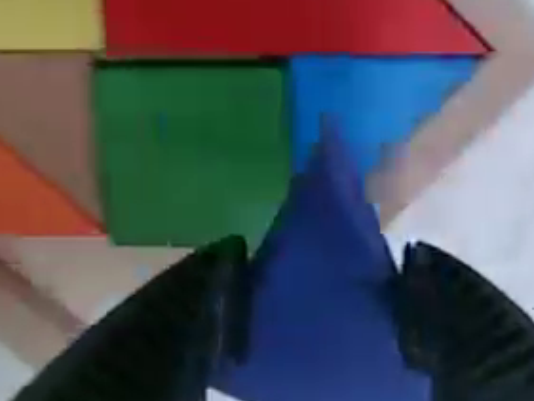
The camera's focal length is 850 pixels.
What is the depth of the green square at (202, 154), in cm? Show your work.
Physical size ~ 3.5 cm
Opposite edges: (98, 156), (288, 153)
Apparent size = sqrt((288 - 98)**2 + (156 - 153)**2) = 190 px
Depth = focal length * physical size / apparent size = 850 * 3.5 / 190 = 15.7 cm
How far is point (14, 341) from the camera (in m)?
0.172
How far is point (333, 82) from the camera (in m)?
0.154
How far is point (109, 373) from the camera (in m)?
0.098
